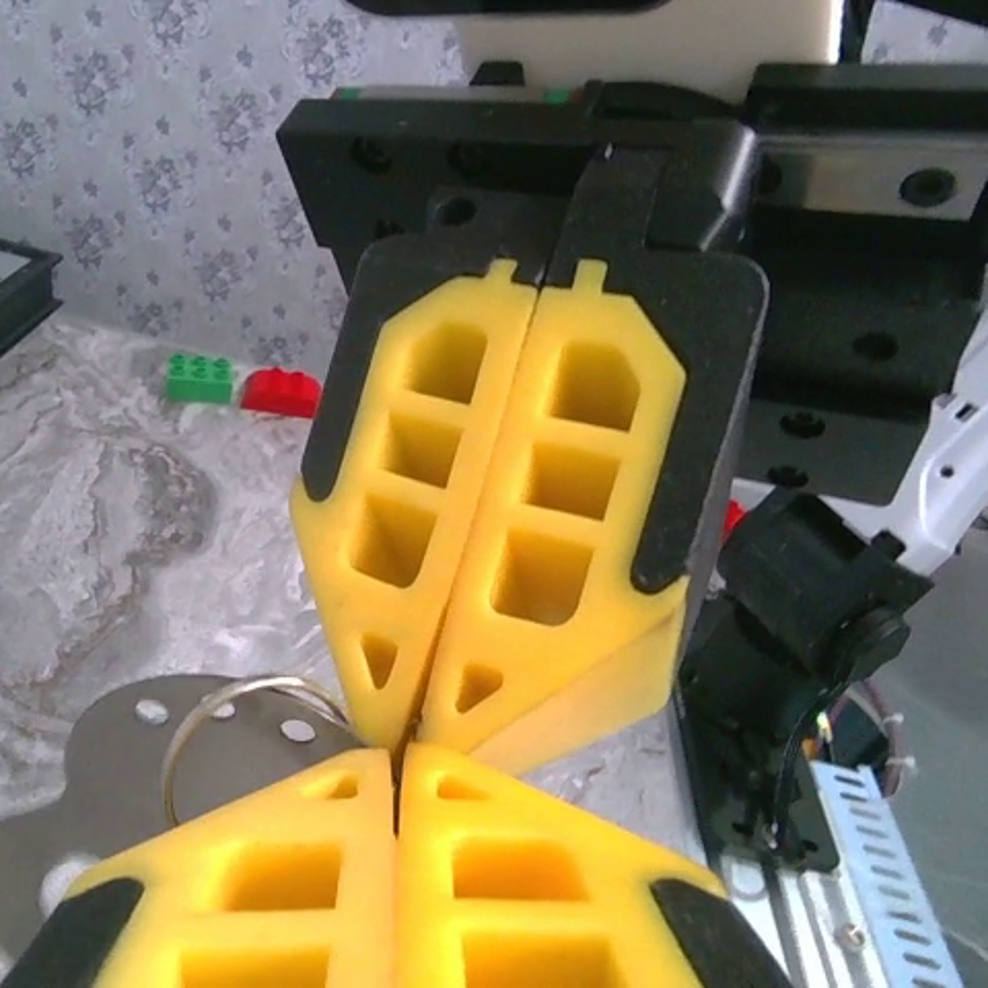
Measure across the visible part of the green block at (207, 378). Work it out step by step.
True size ≈ 4.8 cm
Endpoints: (167, 375), (233, 381)
Apparent size = sqrt((233 - 167)^2 + (381 - 375)^2) = 66 px
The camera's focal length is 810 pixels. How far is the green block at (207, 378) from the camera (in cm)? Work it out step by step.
Depth = focal length * true size / apparent size = 810 * 4.8 / 66 = 58.9 cm
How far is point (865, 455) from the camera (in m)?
0.13
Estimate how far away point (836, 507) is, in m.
0.38
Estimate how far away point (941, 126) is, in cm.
9.7
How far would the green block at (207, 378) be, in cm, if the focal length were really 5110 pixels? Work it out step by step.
Depth = focal length * true size / apparent size = 5110 * 4.8 / 66 = 371.6 cm
